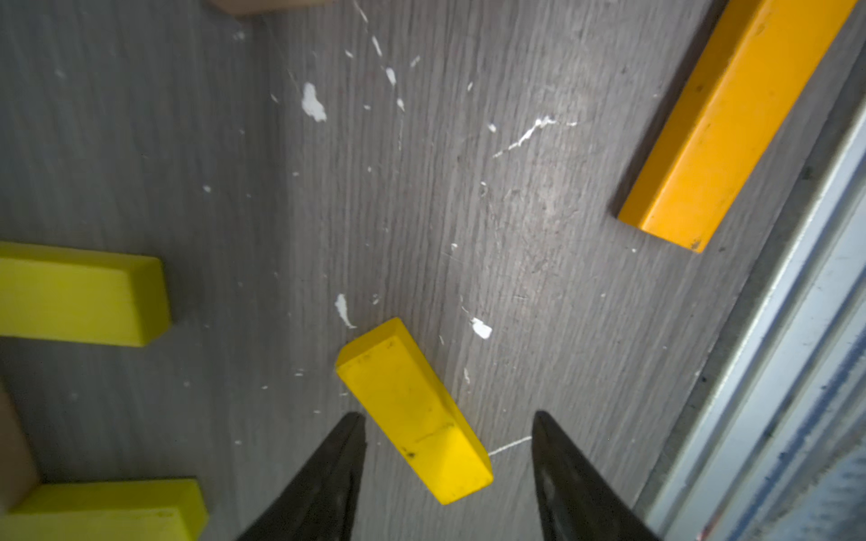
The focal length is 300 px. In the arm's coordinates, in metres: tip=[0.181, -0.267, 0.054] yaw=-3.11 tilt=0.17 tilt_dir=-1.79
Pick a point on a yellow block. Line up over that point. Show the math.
Yellow block: at (412, 406)
Spot straight below the gripper: (436, 350)
Gap right in the picture ~ -0.011 m
Gap up in the picture ~ -0.016 m
Picture right, in the arm's axes = (cos(yaw), sin(yaw)) = (cos(-3.11), sin(-3.11)) = (-1.000, -0.032)
Picture up, in the arm's axes = (-sin(yaw), cos(yaw)) = (0.032, -1.000)
Move = gap right * picture right + gap up * picture up = -0.011 * (-1.000, -0.032) + (-0.016) * (0.032, -1.000) = (0.010, 0.016) m
Goal = tip + move = (0.181, -0.267) + (0.010, 0.016) = (0.191, -0.251) m
Length of the move = sqrt(0.010**2 + 0.016**2) = 0.019 m
Lined up before moving (within 0.02 m)? 0.019 < 0.02, so yes
